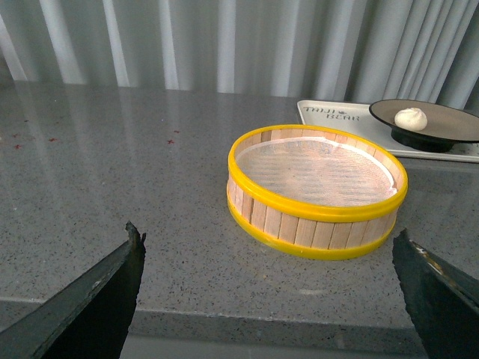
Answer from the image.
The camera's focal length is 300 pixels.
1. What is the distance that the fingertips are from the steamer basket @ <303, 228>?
20.7 centimeters.
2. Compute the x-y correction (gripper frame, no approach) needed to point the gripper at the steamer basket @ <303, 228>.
Right: 5.6 centimeters / down: 11.9 centimeters.
